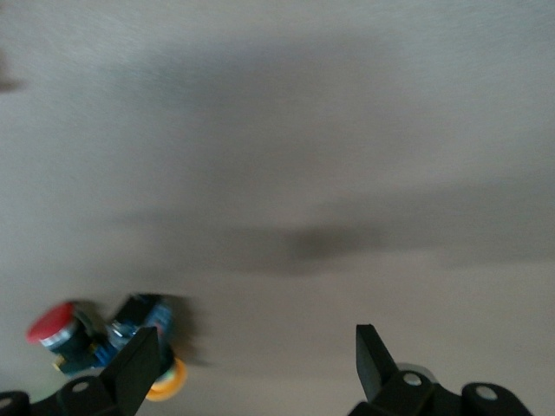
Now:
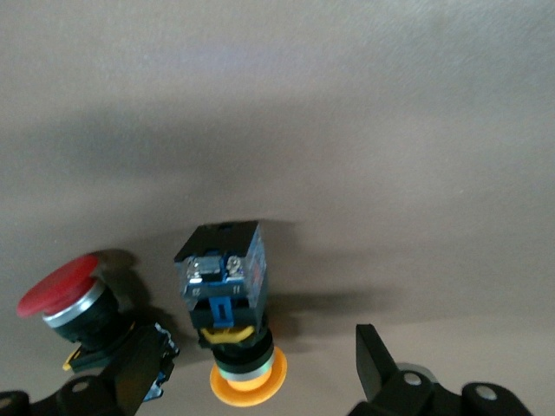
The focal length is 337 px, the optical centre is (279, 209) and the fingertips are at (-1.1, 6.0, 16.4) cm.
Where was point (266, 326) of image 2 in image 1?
[170, 349]
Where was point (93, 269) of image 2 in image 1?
[70, 313]
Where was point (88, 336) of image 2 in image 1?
[68, 351]
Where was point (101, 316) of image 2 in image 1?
[75, 340]
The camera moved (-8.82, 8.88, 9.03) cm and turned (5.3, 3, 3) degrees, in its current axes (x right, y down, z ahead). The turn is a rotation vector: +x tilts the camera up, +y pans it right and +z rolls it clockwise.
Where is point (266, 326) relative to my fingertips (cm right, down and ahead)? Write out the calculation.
In image 1: (170, 349)
Lens distortion: small
Without the rotation = (170, 349) rotated by (-5.3, -3, -3) degrees = (153, 397)
Parallax in x = 153 - 266 = -113 px
Pixels from centre = 153 - 279 = -126 px
Depth = (focal length * move right - pixels from centre * move ahead) / parallax = (337 * (-8.82) - (-126) * 9.03) / (-113) = (-2972.34 - (-1137.78)) / (-113) = -1834.56 / (-113) = 16.2 cm
Right of the camera = (x - centre x) * depth / focal length = (266 - 279) * 16.2 / 337 = -0.6 cm
Down from the camera = (y - centre y) * depth / focal length = (326 - 209) * 16.2 / 337 = 5.6 cm
From the fingertips = (right, down, depth) - fingertips = (-0.6, 5.6, 16.2) - (-1.1, 6.0, 16.4) = (0.5, -0.4, -0.2) cm
Would the fingertips close on that exact spot? yes
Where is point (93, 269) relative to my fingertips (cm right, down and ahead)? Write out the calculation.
In image 1: (70, 313)
Lens distortion: small
Without the rotation = (70, 313) rotated by (-5.3, -3, -3) degrees = (44, 365)
Parallax in y = 365 - 269 = 96 px
Pixels from centre = 365 - 209 = 156 px
Depth = (focal length * move down - pixels from centre * move ahead) / parallax = (337 * 8.88 - 156 * 9.03) / 96 = (2992.56 - 1408.68) / 96 = 1583.88 / 96 = 16.5 cm
Right of the camera = (x - centre x) * depth / focal length = (93 - 279) * 16.5 / 337 = -9.1 cm
Down from the camera = (y - centre y) * depth / focal length = (269 - 209) * 16.5 / 337 = 2.9 cm
From the fingertips = (right, down, depth) - fingertips = (-9.1, 2.9, 16.5) - (-1.1, 6.0, 16.4) = (-8.0, -3.1, 0.1) cm
Would the fingertips close on that exact spot? no
